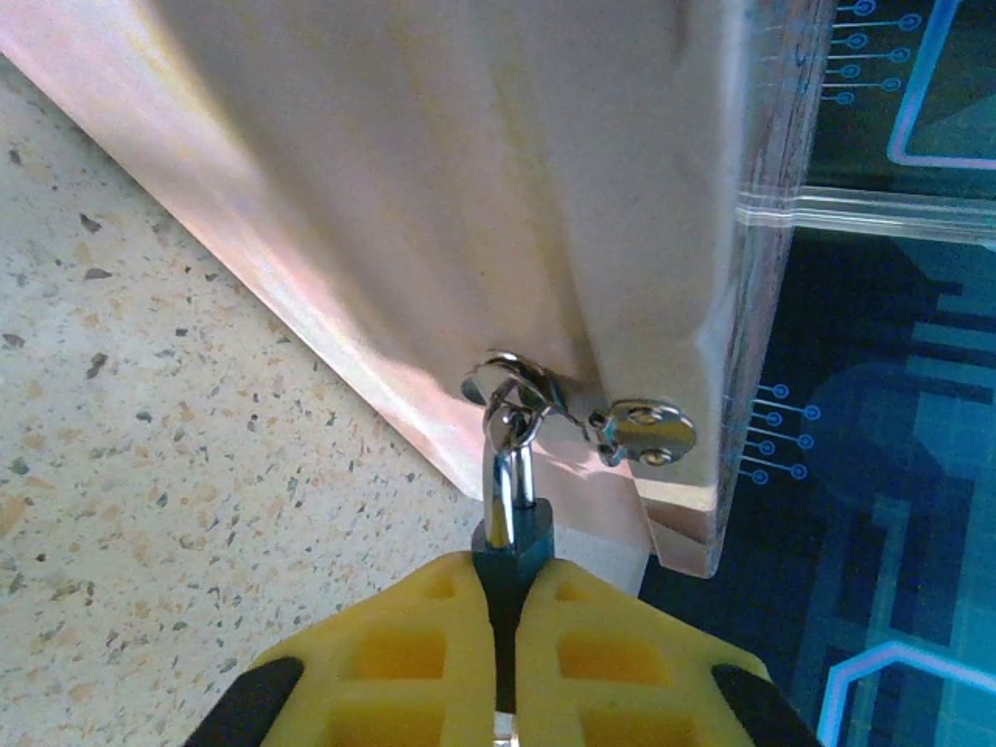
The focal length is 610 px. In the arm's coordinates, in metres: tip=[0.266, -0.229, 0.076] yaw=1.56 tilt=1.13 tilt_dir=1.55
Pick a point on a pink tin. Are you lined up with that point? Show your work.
Pink tin: at (467, 187)
Going straight down, the gripper lands at: (209, 480)
Offset right in the picture ≈ -0.005 m (measured in the arm's xy plane; from this camera angle, the point appears right of the landing spot)
Offset up in the picture ≈ 0.061 m
Picture right, in the arm's axes = (cos(yaw), sin(yaw)) = (cos(1.56), sin(1.56)) = (0.011, 1.000)
Picture up, in the arm's axes = (-sin(yaw), cos(yaw)) = (-1.000, 0.011)
Move = offset right × picture right + offset up × picture up = -0.005 × (0.011, 1.000) + 0.061 × (-1.000, 0.011) = (-0.061, -0.004) m
New position = tip + move = (0.266, -0.229) + (-0.061, -0.004) = (0.205, -0.233) m
Distance to move = √((-0.061)² + (-0.004)²) = 0.061 m
Lined up (within 0.02 m)? 0.061 ≥ 0.02, so no
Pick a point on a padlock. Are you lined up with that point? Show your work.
Padlock: at (515, 543)
Going straight down, the gripper lands at: (209, 480)
Offset right in the picture ≈ -0.003 m
Offset up in the picture ≈ 0.014 m (measured in the arm's xy plane; from this camera angle, the point appears below the landing spot)
Picture right, in the arm's axes = (cos(yaw), sin(yaw)) = (cos(1.56), sin(1.56)) = (0.011, 1.000)
Picture up, in the arm's axes = (-sin(yaw), cos(yaw)) = (-1.000, 0.011)
Move = offset right × picture right + offset up × picture up = -0.003 × (0.011, 1.000) + 0.014 × (-1.000, 0.011) = (-0.014, -0.003) m
New position = tip + move = (0.266, -0.229) + (-0.014, -0.003) = (0.252, -0.232) m
Distance to move = √((-0.014)² + (-0.003)²) = 0.014 m
Lined up (within 0.02 m)? 0.014 < 0.02, so yes
